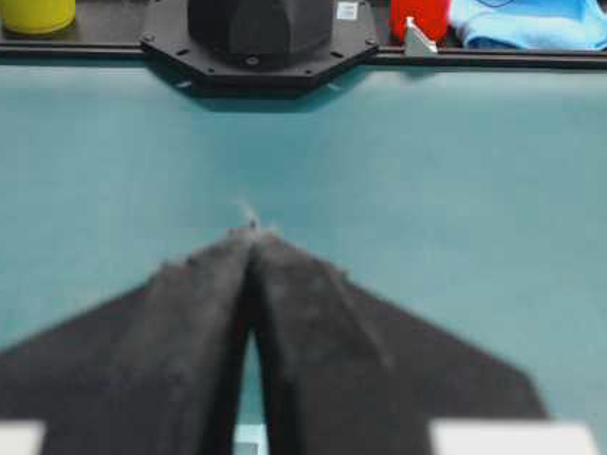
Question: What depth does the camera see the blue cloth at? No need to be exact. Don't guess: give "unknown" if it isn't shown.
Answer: The depth is 95 cm.

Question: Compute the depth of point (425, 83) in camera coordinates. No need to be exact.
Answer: It's about 84 cm away.

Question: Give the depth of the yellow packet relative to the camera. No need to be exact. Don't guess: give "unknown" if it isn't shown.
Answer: unknown

